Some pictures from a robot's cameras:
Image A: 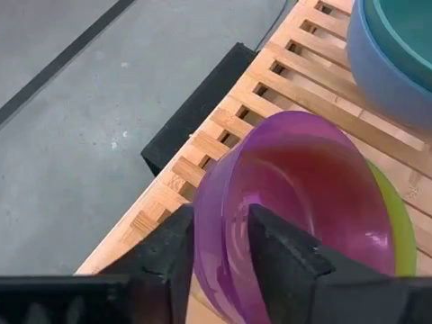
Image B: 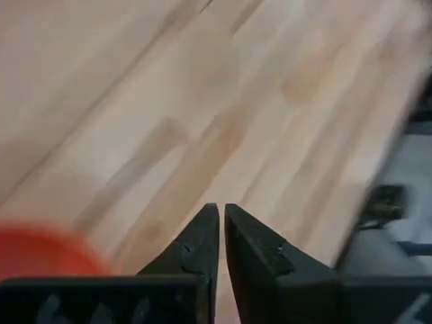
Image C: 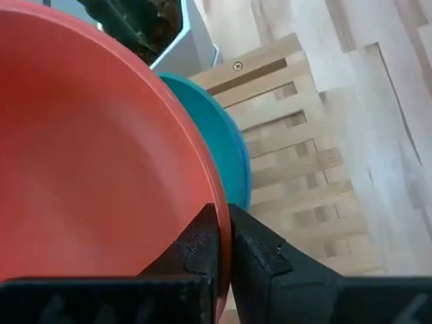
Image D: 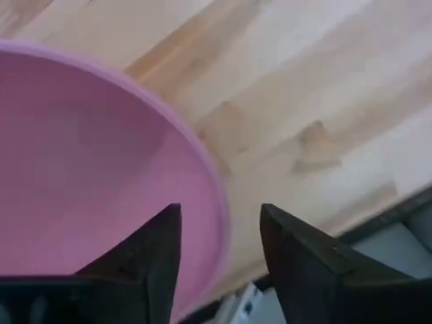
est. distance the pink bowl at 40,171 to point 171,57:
4 inches
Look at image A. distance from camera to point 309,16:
11 inches
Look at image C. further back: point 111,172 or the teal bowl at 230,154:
the teal bowl at 230,154
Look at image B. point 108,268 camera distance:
10 inches
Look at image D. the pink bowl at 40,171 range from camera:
6 inches
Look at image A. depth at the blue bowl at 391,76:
7 inches
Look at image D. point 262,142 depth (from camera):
8 inches
